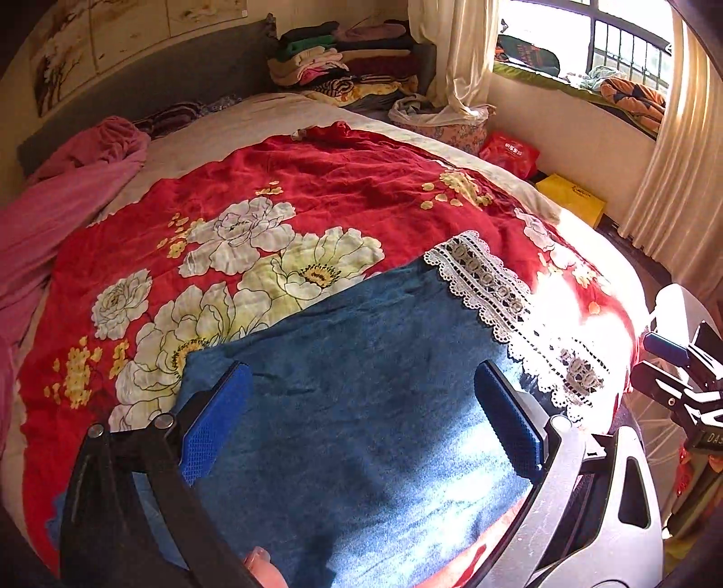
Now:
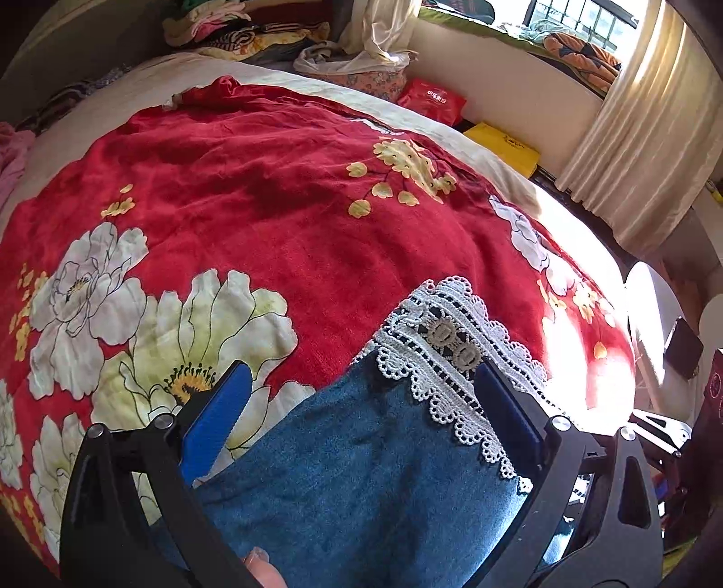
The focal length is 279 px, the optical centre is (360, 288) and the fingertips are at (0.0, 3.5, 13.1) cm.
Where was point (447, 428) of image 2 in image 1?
[458, 298]
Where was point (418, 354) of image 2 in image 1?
[445, 258]
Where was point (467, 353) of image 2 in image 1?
[473, 263]
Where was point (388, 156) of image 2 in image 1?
[447, 180]
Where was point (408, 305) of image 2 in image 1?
[444, 241]
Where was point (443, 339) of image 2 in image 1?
[460, 255]
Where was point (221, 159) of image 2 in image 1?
[344, 174]
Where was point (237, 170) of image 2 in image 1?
[355, 181]
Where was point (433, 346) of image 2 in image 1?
[454, 258]
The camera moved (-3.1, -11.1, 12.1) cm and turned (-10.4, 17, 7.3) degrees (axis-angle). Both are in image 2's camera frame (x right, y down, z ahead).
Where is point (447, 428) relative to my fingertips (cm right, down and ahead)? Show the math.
Same point in image 1: (458, 298)
Lens distortion: too large to triangulate
Depth ≈ 12.1 cm
Right of the camera ≈ 4.3 cm
Down from the camera ≈ 6.9 cm
Offset = (right, down, depth) - fingertips = (4.3, 6.9, 12.1) - (0.0, 3.5, 13.1) = (4.3, 3.4, -1.0) cm
Between the fingers? no
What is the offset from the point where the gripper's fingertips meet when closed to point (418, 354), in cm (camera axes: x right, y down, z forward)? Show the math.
Same point in image 1: (445, 258)
Lens distortion: small
With the camera's turn undone = (445, 258) rotated by (10.4, -17, -7.3) degrees = (354, 202)
Shift in y = 202 - 354 = -152 px
Pixels from centre = 202 - 288 = -86 px
Depth = (focal length · move down - pixels from centre · move ahead) / shift = (279 · (-11.1) - (-86) · 12.1) / (-152) = (-3096.9 - (-1040.6)) / (-152) = -2056.3 / (-152) = 13.5 cm
Right of the camera = (x - centre x) · depth / focal length = (418 - 360) · 13.5 / 279 = 2.8 cm
Down from the camera = (y - centre y) · depth / focal length = (354 - 288) · 13.5 / 279 = 3.2 cm
Offset = (right, down, depth) - fingertips = (2.8, 3.2, 13.5) - (0.0, 3.5, 13.1) = (2.8, -0.3, 0.4) cm
Between the fingers? maybe
